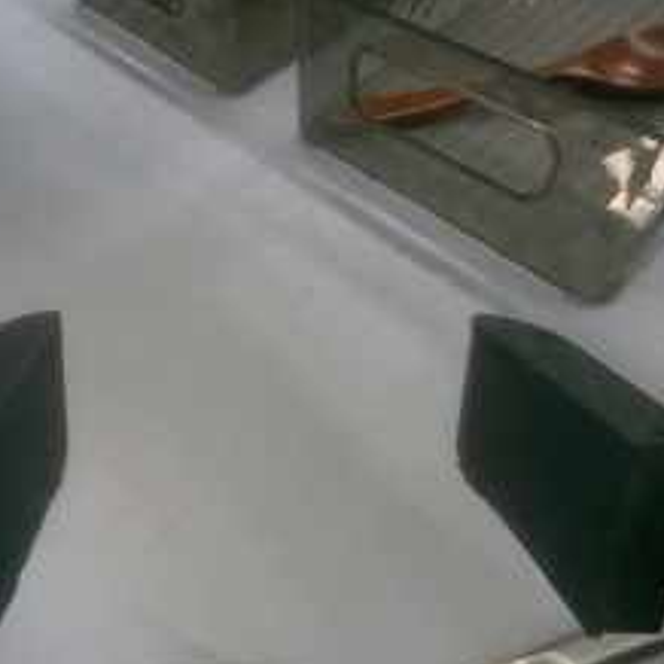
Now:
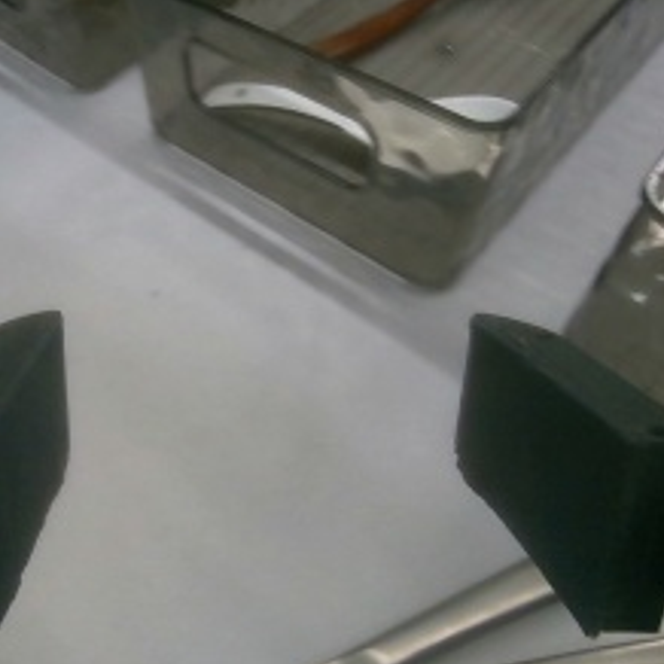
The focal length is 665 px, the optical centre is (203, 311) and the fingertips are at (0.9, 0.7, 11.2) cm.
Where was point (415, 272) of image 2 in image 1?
[575, 285]
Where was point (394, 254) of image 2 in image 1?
[553, 266]
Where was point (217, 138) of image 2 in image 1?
[372, 143]
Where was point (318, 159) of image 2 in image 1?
[484, 169]
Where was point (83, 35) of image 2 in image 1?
[237, 39]
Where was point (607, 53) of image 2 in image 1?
out of view
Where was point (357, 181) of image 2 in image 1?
[525, 192]
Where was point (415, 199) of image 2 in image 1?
[586, 213]
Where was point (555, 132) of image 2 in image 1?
out of view
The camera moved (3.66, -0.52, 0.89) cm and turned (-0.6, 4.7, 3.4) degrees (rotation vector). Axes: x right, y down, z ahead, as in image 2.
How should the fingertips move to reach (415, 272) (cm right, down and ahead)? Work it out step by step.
Same point in image 1: (575, 285)
Lens distortion: small
With the camera's turn undone = (575, 285) rotated by (0.6, -4.7, -3.4) degrees = (504, 260)
Parallax in x = 504 - 415 = 89 px
Pixels from centre = 504 - 203 = 301 px
Depth = (focal length * move right - pixels from centre * move ahead) / parallax = (665 * 3.66 - 301 * 0.89) / 89 = (2433.9 - 267.89) / 89 = 2166.01 / 89 = 24.3 cm
Right of the camera = (x - centre x) * depth / focal length = (415 - 203) * 24.3 / 665 = 7.7 cm
Down from the camera = (y - centre y) * depth / focal length = (272 - 311) * 24.3 / 665 = -1.4 cm
From the fingertips = (right, down, depth) - fingertips = (7.7, -1.4, 24.3) - (0.9, 0.7, 11.2) = (6.8, -2.1, 13.1) cm
If I closed now, would that point be between the fingertips? no
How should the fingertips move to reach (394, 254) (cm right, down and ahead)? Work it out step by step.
Same point in image 1: (553, 266)
Lens distortion: small
With the camera's turn undone = (553, 266) rotated by (0.6, -4.7, -3.4) degrees = (483, 243)
Parallax in x = 483 - 394 = 89 px
Pixels from centre = 483 - 203 = 280 px
Depth = (focal length * move right - pixels from centre * move ahead) / parallax = (665 * 3.66 - 280 * 0.89) / 89 = (2433.9 - 249.2) / 89 = 2184.7 / 89 = 24.5 cm
Right of the camera = (x - centre x) * depth / focal length = (394 - 203) * 24.5 / 665 = 7.0 cm
Down from the camera = (y - centre y) * depth / focal length = (254 - 311) * 24.5 / 665 = -2.1 cm
From the fingertips = (right, down, depth) - fingertips = (7.0, -2.1, 24.5) - (0.9, 0.7, 11.2) = (6.1, -2.8, 13.3) cm
If I closed now, would that point be between the fingertips? no
